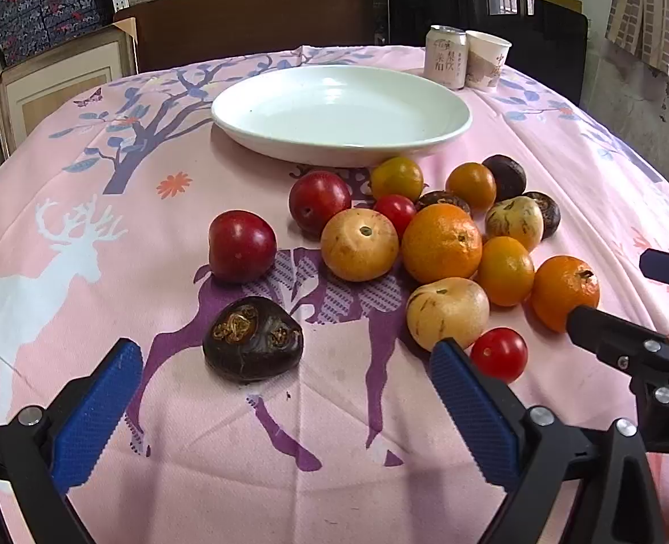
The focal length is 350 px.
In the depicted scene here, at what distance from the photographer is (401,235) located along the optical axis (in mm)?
209

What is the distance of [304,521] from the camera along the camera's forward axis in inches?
4.60

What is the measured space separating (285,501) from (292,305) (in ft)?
0.345

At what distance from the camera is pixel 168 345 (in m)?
0.169

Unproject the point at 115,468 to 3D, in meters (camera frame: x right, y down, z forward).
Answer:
(-0.095, 0.094, 0.120)

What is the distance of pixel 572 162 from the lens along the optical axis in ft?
1.021

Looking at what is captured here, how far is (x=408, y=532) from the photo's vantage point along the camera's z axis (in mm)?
113

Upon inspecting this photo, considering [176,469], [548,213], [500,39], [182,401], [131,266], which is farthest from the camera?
[500,39]

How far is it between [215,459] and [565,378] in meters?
0.183

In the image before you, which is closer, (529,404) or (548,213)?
(529,404)

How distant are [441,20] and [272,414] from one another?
1270 mm

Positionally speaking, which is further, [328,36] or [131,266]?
[328,36]

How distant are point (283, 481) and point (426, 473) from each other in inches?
2.40

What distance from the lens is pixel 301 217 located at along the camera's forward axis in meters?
0.216

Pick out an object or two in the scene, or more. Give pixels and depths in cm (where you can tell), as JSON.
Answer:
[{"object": "white plate", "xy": [405, 142]}, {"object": "red plum", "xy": [241, 246], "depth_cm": 18.1}, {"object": "lone dark water chestnut", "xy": [252, 340]}]

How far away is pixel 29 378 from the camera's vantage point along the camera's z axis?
13.7 cm

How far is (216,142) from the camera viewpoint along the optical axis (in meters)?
0.312

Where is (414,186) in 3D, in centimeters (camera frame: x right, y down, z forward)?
(5.6, -5.8, 23.2)
